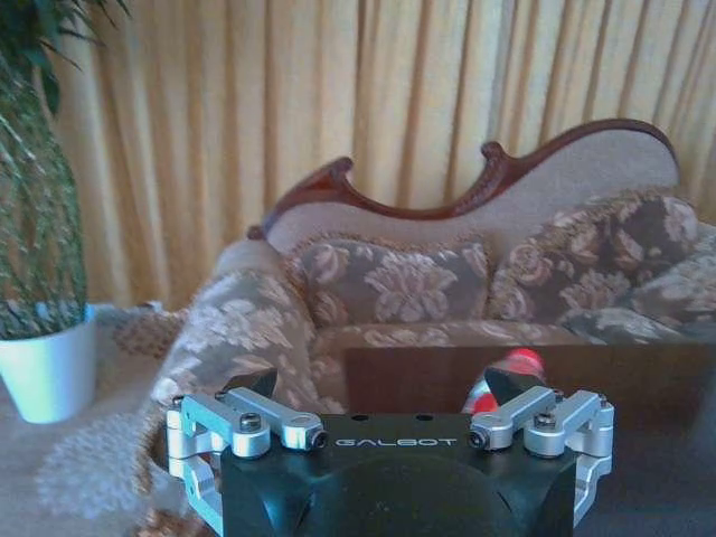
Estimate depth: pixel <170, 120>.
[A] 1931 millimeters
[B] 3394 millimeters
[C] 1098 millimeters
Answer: A
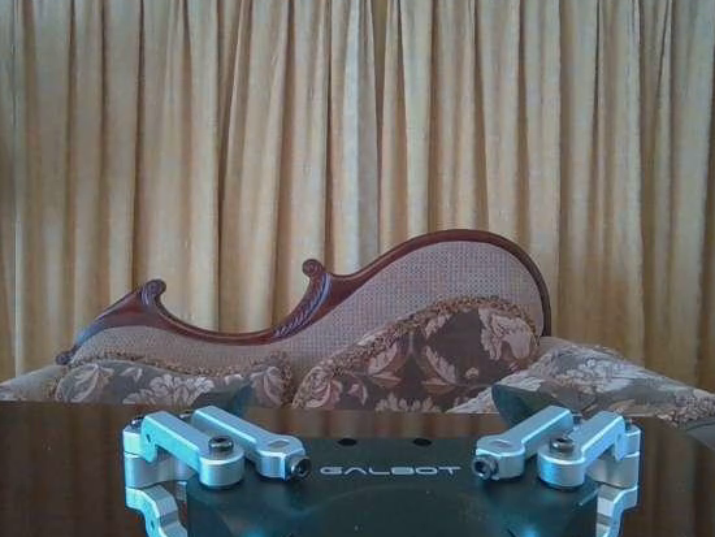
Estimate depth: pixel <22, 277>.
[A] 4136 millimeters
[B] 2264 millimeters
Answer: B
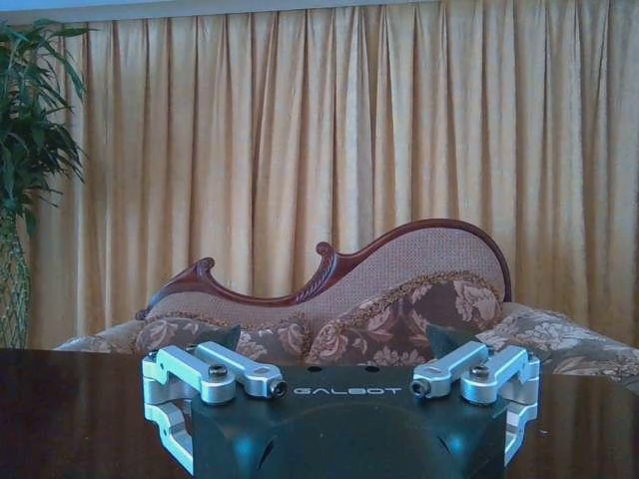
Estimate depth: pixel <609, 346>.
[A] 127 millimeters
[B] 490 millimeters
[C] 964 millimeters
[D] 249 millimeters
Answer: C
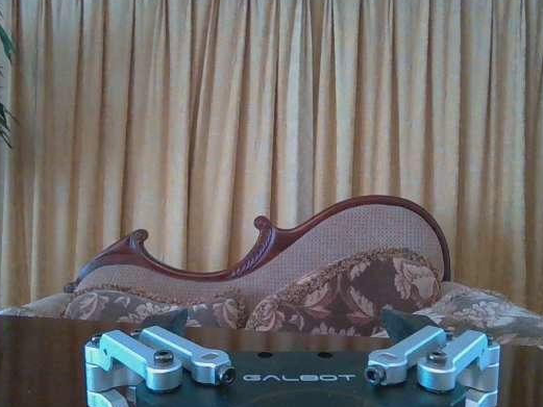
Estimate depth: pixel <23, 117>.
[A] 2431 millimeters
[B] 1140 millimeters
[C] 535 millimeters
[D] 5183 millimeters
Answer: A
